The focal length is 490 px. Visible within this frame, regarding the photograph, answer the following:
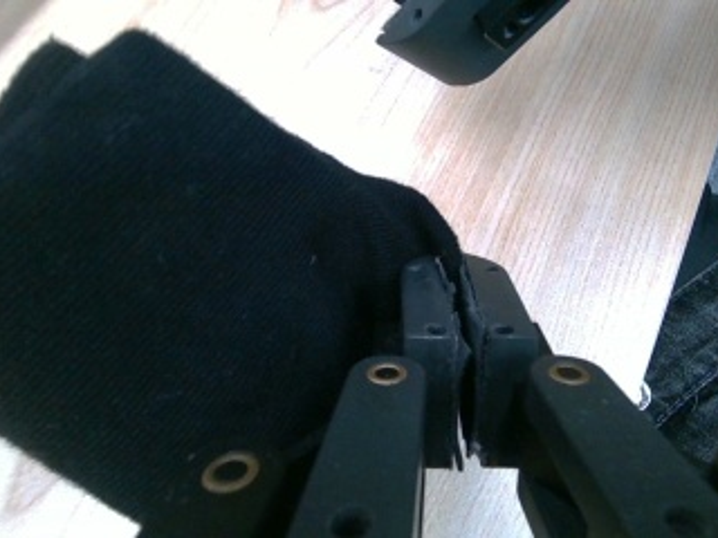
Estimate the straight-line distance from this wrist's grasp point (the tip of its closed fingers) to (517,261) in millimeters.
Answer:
37

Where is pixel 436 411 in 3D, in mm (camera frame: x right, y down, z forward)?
(12, 22, 75)

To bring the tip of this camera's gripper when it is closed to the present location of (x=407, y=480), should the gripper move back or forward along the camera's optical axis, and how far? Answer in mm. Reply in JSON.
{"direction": "back", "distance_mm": 62}

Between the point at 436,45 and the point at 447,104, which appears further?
the point at 447,104

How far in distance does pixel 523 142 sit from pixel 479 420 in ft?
0.323

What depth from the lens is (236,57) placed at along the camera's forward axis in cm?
14.6

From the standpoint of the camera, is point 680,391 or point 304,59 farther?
point 680,391

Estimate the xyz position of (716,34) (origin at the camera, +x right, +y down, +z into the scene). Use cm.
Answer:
(12.5, -8.2, 15.9)

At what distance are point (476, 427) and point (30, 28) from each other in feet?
0.523

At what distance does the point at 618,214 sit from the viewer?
14.1 centimetres

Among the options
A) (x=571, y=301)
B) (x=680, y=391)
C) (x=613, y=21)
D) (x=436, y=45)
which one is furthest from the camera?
(x=680, y=391)

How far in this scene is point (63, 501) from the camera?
117 millimetres

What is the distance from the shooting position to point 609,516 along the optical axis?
45mm

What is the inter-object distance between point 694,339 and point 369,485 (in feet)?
0.708

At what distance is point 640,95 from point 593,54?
20 mm

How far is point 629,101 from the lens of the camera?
0.494 feet

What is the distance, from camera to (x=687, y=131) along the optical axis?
14.9cm

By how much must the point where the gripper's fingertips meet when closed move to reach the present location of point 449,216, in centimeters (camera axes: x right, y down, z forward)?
(0.7, -2.3, 2.6)

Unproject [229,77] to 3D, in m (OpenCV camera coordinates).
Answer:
(-0.037, -0.056, 0.145)

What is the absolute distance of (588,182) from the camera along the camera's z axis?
0.143 m

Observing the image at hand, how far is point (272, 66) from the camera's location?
14.6 cm

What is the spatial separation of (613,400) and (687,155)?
0.127m

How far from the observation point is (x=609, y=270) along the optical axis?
0.137m

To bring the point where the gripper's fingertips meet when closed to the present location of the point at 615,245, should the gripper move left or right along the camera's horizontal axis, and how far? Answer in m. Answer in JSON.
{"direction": "right", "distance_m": 0.057}

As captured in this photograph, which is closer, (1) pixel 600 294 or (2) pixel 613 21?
(1) pixel 600 294

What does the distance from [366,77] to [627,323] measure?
0.347ft

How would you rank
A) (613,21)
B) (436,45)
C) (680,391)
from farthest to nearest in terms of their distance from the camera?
1. (680,391)
2. (613,21)
3. (436,45)
